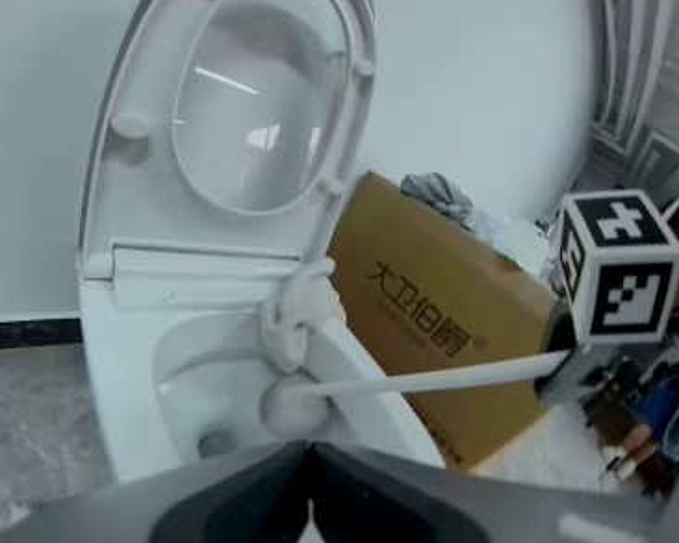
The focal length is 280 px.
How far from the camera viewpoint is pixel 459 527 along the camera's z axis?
0.151ft

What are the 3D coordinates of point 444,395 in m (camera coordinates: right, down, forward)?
(0.280, 0.317, 0.675)

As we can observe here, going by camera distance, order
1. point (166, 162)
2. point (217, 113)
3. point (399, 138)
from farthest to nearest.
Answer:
point (399, 138) > point (217, 113) > point (166, 162)

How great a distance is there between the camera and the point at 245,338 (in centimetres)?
39.8

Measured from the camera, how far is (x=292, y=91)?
0.400 metres

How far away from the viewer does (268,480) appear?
0.230 ft

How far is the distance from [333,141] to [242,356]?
377 millimetres

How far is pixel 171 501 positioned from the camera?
0.049 m

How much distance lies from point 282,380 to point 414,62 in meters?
0.931

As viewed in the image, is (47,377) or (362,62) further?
(47,377)

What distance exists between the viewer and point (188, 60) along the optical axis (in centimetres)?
23.6

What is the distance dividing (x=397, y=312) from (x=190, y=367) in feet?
1.865

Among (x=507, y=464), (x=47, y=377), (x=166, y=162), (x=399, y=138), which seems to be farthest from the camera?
(x=507, y=464)

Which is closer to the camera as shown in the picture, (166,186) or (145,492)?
(145,492)

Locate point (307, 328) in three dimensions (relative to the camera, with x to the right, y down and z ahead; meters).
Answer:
(-0.047, 0.085, 0.403)

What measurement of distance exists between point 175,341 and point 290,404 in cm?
19.1

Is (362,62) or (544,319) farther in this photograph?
(544,319)

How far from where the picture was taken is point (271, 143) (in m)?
0.412

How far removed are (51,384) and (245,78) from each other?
775 millimetres

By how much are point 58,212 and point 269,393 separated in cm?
55.7

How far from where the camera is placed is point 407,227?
0.779 meters

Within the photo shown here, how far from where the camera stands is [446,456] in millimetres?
653

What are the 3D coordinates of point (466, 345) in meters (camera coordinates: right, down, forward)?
(0.315, 0.176, 0.653)
